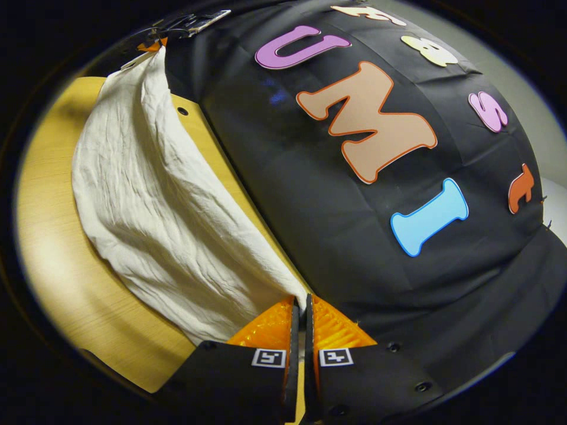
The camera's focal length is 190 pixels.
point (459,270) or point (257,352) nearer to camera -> Point (257,352)
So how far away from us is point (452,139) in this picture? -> About 35.2 cm
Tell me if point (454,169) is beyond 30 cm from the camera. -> Yes
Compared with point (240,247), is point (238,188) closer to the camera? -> No
